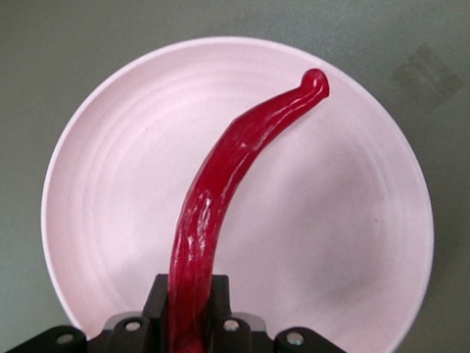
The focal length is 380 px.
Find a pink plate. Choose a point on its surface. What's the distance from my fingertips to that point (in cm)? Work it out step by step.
Where the fingertips would meet: at (190, 297), depth: about 16.4 cm
Pink plate: at (325, 245), depth: about 20.2 cm
Forward = object depth - fingertip depth = 20.2 - 16.4 = 3.8 cm
Right of the fingertips: about 7.0 cm
Down from the fingertips: about -1.4 cm
Distance = sqrt(forward^2 + right^2 + down^2) = sqrt(3.8^2 + 7.0^2 + (-1.4)^2) = 8.1 cm
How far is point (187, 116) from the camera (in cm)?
20.3
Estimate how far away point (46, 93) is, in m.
0.221
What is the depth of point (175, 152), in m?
0.207
